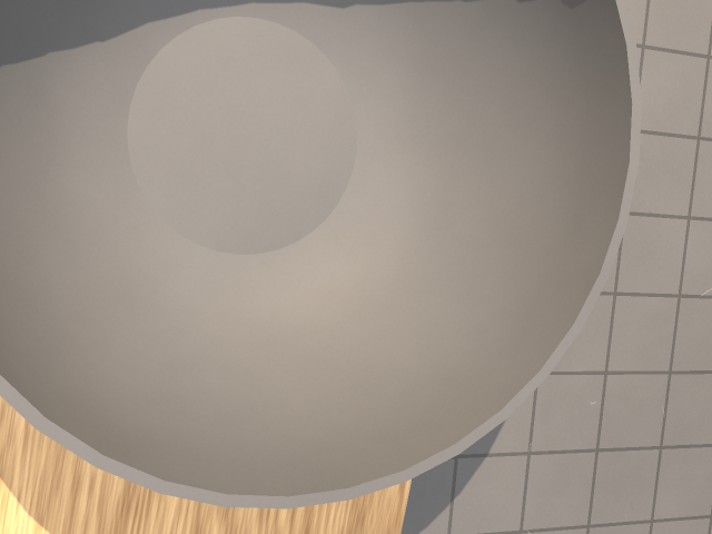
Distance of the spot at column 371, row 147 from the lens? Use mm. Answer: Somewhere near 254 mm.
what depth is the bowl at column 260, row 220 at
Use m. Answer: 0.245 m.
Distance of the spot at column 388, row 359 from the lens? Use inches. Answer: The depth is 9.2 in.
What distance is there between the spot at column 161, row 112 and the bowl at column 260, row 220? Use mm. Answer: I get 43 mm.
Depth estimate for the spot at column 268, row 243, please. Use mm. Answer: Roughly 247 mm from the viewpoint.
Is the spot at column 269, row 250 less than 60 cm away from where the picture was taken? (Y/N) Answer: Y
